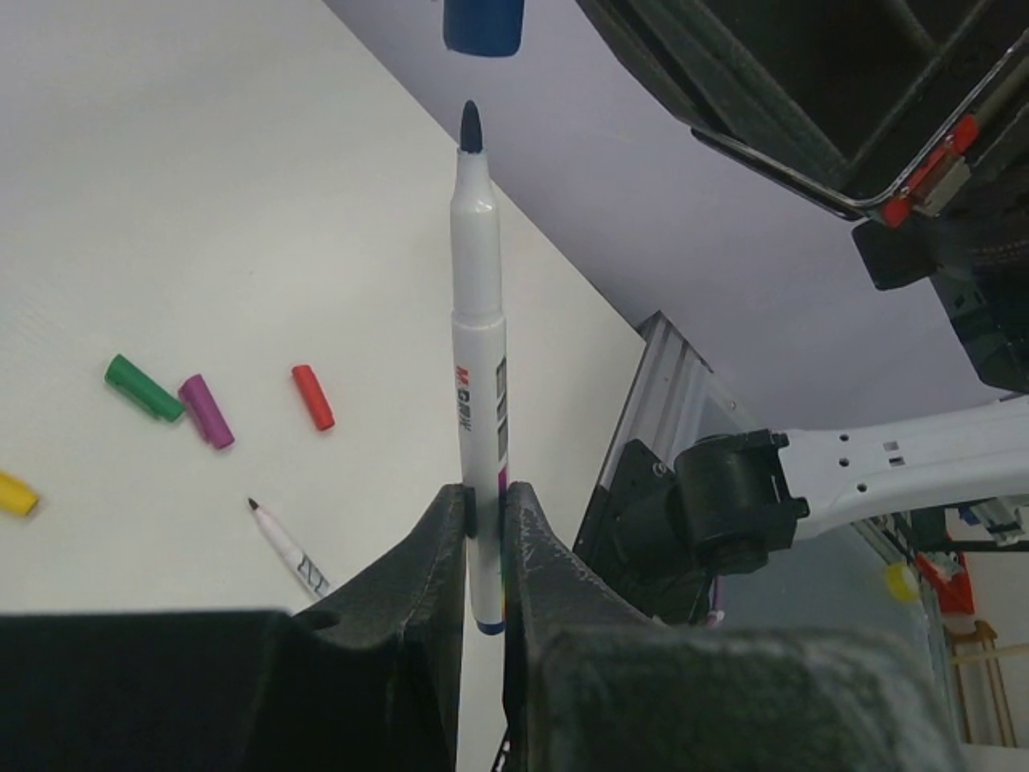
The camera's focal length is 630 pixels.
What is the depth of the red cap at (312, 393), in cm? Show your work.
True span: about 4.2 cm
Edge pixels: (299, 365), (327, 426)
Span in the image = sqrt((327 - 299)^2 + (426 - 365)^2) = 67 px
Distance from the camera = focal length * true span / span in the image = 630 * 4.2 / 67 = 39.5 cm
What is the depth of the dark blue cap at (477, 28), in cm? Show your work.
True span: about 1.0 cm
Edge pixels: (444, 28), (520, 28)
Span in the image = 520 - 444 = 76 px
Distance from the camera = focal length * true span / span in the image = 630 * 1.0 / 76 = 8.3 cm
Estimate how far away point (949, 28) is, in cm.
9.7
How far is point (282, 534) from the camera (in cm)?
33.5
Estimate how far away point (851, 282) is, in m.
0.61
